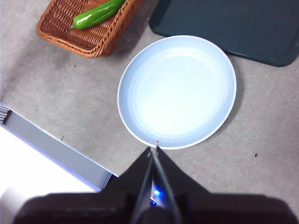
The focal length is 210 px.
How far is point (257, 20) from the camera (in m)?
0.353
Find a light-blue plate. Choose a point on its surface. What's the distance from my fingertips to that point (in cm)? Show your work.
Where the fingertips would meet: at (154, 161), depth ≈ 12.3 cm
Light-blue plate: at (177, 91), depth ≈ 37.0 cm
Forward = object depth - fingertip depth = 37.0 - 12.3 = 24.7 cm
Right of the fingertips ≈ 4.2 cm
Down from the fingertips ≈ -6.5 cm
Distance = sqrt(forward^2 + right^2 + down^2) = sqrt(24.7^2 + 4.2^2 + (-6.5)^2) = 25.9 cm
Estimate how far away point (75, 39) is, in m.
0.470
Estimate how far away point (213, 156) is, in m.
0.322
